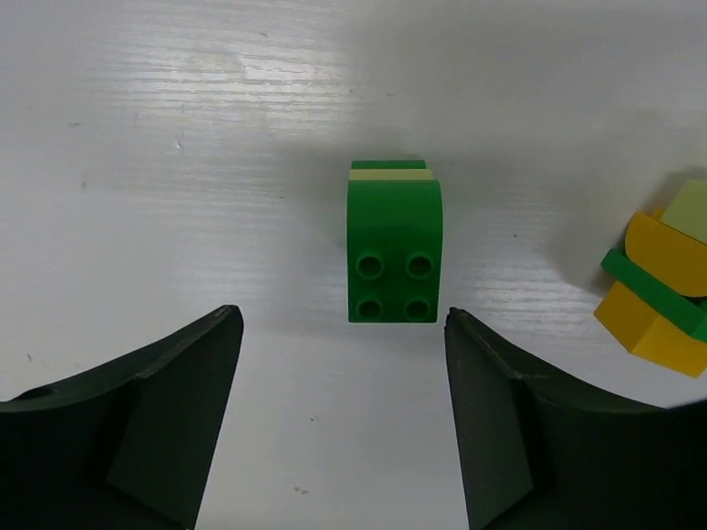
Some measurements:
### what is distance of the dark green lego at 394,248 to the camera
The depth is 0.141 m.

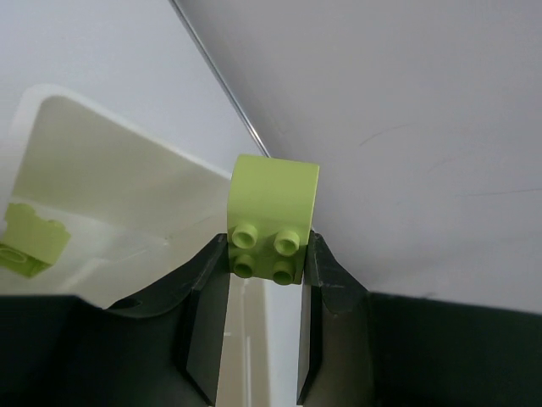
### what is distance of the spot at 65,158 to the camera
The depth is 0.163 m.

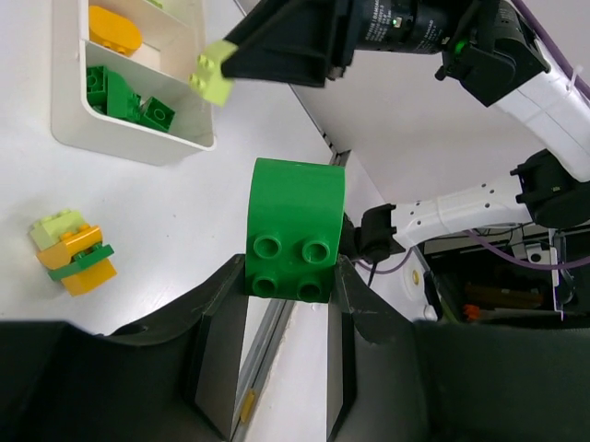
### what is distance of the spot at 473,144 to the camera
The depth is 0.775 m.

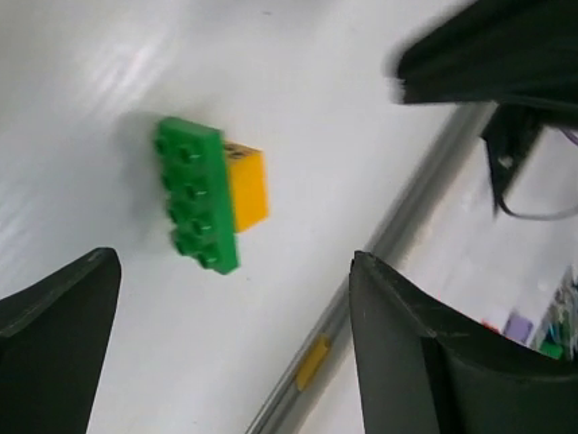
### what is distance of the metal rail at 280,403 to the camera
The depth is 0.353 m.

